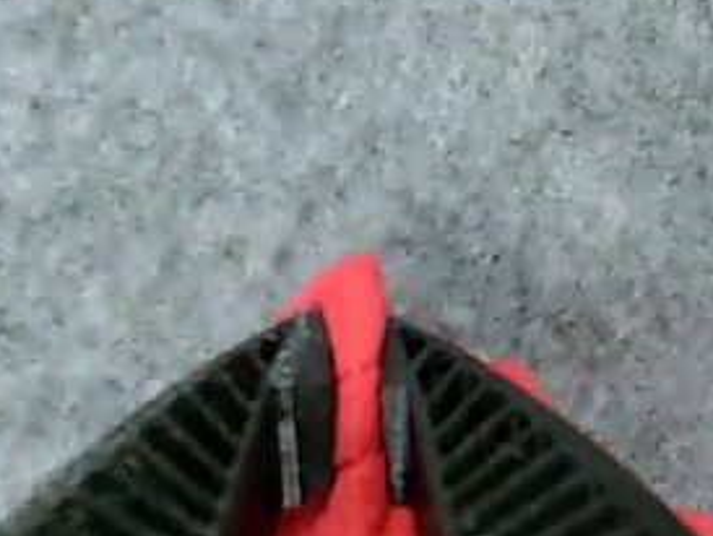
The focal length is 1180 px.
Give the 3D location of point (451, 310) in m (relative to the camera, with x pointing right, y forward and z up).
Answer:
(0.012, 0.148, -0.005)

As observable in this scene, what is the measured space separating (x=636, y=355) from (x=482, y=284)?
0.072 feet

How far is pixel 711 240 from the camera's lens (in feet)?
0.50

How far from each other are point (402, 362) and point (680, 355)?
47 millimetres

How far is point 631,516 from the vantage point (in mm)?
98

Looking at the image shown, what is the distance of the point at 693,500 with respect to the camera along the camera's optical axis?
0.503 ft

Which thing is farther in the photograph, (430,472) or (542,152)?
(542,152)

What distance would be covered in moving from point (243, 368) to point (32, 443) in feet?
0.11

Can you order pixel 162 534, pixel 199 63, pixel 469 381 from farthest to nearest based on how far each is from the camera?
pixel 199 63 > pixel 469 381 > pixel 162 534

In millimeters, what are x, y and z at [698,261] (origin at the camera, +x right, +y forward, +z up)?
(44, 152, 1)

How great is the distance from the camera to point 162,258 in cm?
14.2

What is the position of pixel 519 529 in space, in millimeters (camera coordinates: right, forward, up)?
(13, 98, -21)

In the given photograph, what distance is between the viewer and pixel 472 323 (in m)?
0.15

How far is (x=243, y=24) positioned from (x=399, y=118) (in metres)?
0.02

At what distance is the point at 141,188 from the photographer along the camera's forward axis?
0.14 meters

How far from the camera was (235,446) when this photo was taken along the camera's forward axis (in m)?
0.11

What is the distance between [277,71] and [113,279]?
3.2cm

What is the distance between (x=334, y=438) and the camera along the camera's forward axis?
12.8 cm

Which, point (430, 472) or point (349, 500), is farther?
point (349, 500)

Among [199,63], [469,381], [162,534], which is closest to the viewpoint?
[162,534]

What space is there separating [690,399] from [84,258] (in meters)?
0.08

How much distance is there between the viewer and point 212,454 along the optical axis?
0.11 m
